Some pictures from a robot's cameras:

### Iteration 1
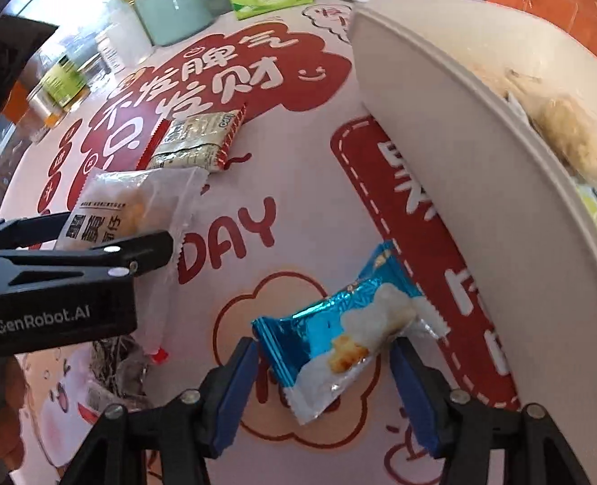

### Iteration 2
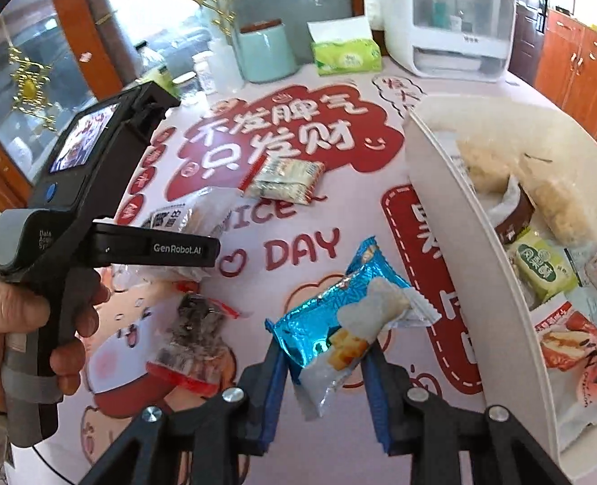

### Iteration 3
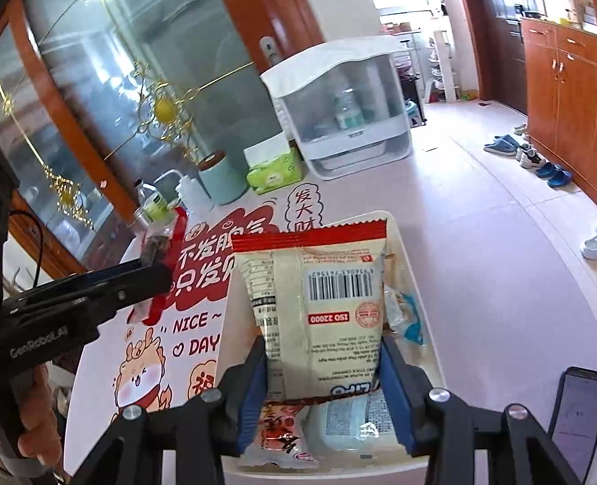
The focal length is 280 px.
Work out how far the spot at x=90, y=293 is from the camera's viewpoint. 105 mm
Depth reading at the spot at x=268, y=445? 225 mm
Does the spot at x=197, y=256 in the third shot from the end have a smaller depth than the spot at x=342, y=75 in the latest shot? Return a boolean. True
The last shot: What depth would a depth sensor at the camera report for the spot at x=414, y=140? 646 mm
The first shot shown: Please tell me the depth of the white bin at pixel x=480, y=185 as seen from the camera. 88 mm
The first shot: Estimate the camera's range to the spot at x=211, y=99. 228 mm
